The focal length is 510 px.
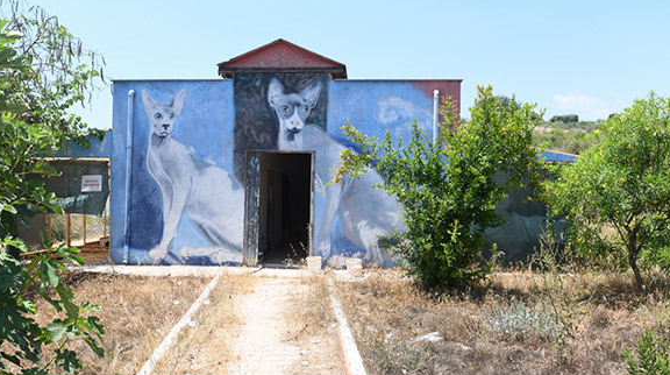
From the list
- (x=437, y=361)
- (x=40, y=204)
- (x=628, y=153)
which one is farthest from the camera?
(x=628, y=153)

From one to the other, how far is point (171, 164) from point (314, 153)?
11.5 feet

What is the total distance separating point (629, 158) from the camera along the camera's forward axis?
7927 mm

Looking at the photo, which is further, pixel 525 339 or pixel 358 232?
pixel 358 232

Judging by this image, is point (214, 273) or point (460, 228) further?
point (214, 273)

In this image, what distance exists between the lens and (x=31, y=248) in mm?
13088

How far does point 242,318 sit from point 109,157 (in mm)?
7112

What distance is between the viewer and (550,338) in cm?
589

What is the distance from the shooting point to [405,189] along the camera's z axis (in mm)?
9464

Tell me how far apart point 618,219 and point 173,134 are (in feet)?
31.2

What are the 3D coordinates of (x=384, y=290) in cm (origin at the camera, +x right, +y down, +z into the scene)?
(85, 178, 885)

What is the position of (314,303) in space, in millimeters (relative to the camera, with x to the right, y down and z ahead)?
(-322, 1820, 8020)

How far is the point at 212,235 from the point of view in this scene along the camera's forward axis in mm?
12145

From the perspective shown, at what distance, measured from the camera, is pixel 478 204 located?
8458 mm

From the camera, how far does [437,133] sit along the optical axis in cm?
1170

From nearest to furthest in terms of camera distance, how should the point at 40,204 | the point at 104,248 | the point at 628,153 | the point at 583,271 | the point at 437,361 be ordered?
the point at 40,204, the point at 437,361, the point at 628,153, the point at 583,271, the point at 104,248

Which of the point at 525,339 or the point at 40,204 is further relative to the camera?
the point at 525,339

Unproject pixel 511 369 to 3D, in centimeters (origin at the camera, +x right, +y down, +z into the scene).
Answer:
(176, 182, 514)

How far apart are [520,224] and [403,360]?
7.46 meters

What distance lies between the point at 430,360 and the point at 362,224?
6.61 metres

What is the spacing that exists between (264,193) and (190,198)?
113 inches

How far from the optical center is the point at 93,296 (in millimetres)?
8407

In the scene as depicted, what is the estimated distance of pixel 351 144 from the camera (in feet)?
39.0
